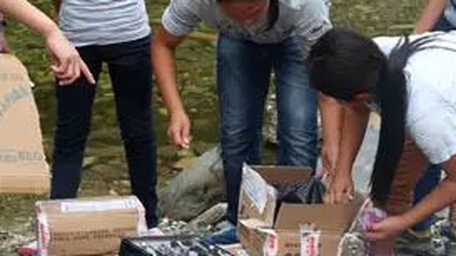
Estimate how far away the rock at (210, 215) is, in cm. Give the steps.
Opposite edges: (190, 226), (227, 205)
True size: about 18.4 cm
Size in pixels = sqrt((227 - 190)^2 + (226 - 205)^2) = 43 px
Focal length: about 990 px
Distance = focal length * true size / size in pixels = 990 * 18.4 / 43 = 423.6 cm
